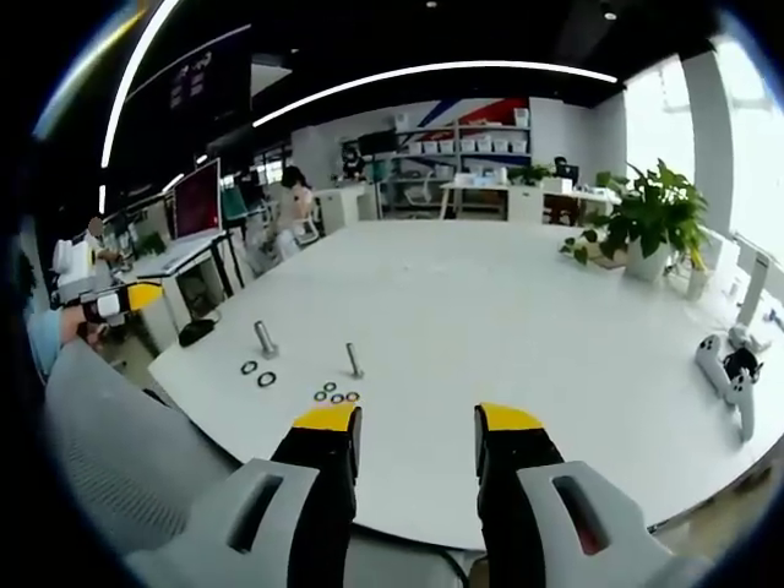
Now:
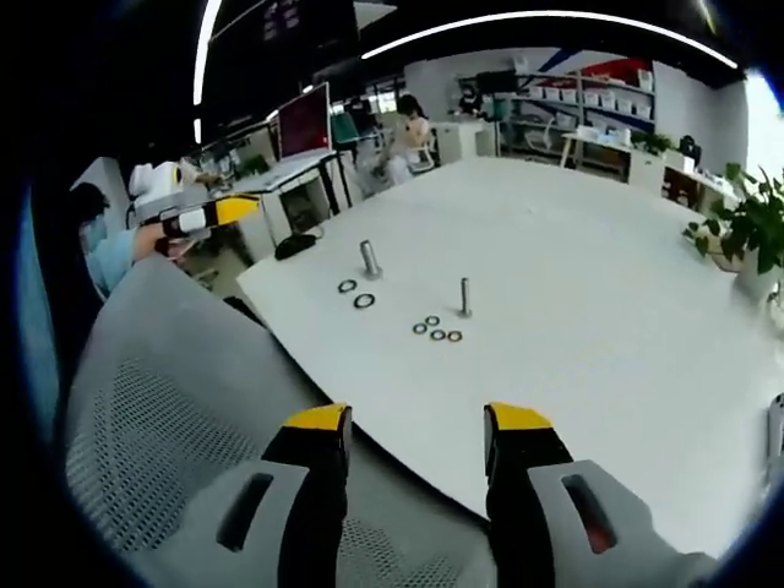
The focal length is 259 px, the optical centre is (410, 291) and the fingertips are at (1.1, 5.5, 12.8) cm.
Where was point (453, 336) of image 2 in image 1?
[351, 397]
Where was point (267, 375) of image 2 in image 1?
[193, 460]
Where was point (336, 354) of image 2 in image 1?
[251, 432]
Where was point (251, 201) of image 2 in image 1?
[156, 287]
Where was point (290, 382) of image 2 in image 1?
[217, 465]
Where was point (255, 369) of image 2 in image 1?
[183, 454]
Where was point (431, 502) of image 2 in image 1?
[377, 544]
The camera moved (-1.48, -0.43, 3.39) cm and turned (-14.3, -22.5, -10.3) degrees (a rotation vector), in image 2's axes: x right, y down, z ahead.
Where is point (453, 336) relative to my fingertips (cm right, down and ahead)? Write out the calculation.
Same point in image 1: (351, 397)
Lens distortion: too large to triangulate
Depth ≈ 32.1 cm
Right of the camera ≈ 5.5 cm
Down from the camera ≈ 5.7 cm
From the fingertips = (right, down, depth) − fingertips = (5.5, 5.7, 32.1) − (1.1, 5.5, 12.8) = (4.4, 0.2, 19.3) cm
Is that point where the fingertips would close? no
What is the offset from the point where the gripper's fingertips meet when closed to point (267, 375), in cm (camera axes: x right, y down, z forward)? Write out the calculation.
Same point in image 1: (193, 460)
Lens distortion: too large to triangulate
Depth ≈ 29.3 cm
Right of the camera ≈ -18.9 cm
Down from the camera ≈ 11.1 cm
From the fingertips = (right, down, depth) − fingertips = (-18.9, 11.1, 29.3) − (1.1, 5.5, 12.8) = (-20.0, 5.6, 16.5) cm
Is that point where the fingertips would close? no
